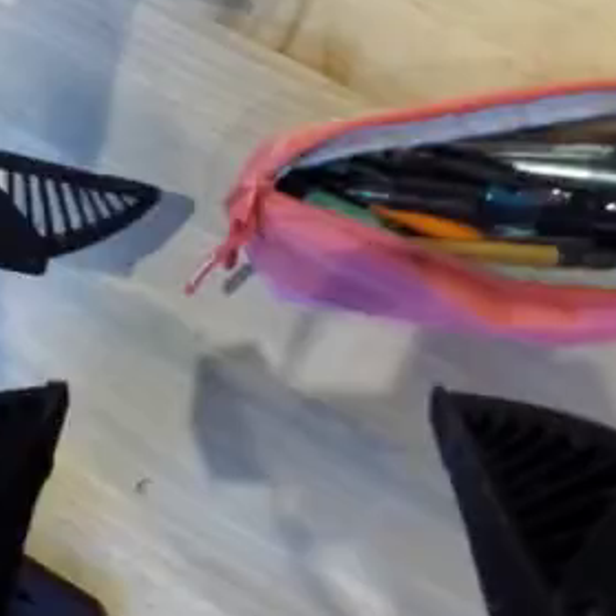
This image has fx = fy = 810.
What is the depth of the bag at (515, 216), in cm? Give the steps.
Actual size ≈ 8.9 cm
Edge pixels: (509, 93), (521, 338)
Apparent size = √((521 - 509)² + (338 - 93)²) = 245 px
Depth = focal length · actual size / apparent size = 810 · 8.9 / 245 = 29.4 cm
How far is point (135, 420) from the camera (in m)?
0.41
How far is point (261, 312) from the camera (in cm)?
39.5
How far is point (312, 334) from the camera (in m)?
0.39
